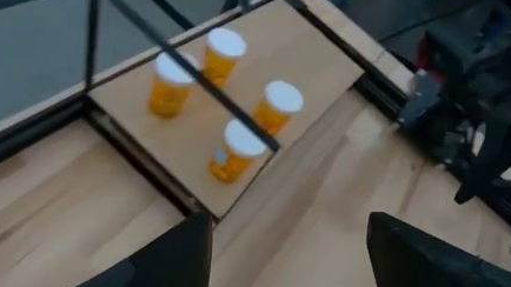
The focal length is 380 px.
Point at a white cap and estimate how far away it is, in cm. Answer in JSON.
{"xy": [226, 42], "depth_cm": 43.9}
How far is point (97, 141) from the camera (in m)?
0.43
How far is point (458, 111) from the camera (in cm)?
63.3
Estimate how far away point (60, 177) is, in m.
0.39
